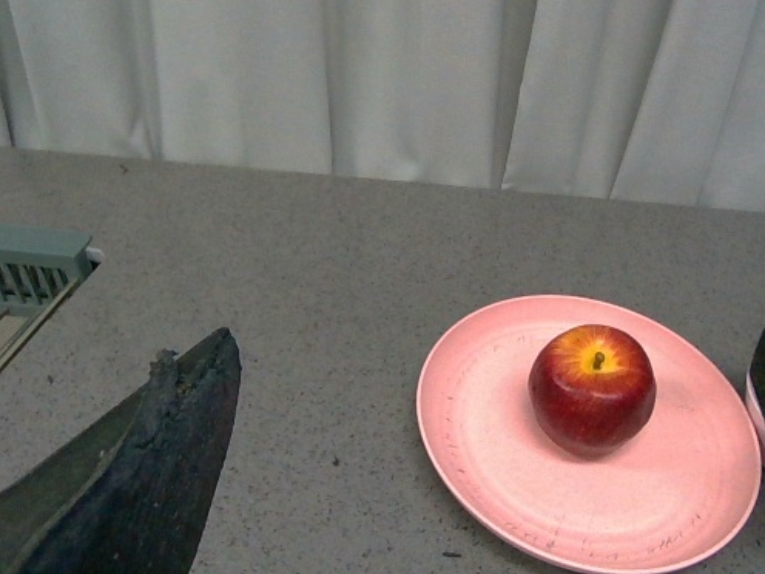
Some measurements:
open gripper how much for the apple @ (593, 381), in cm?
about 7.9 centimeters
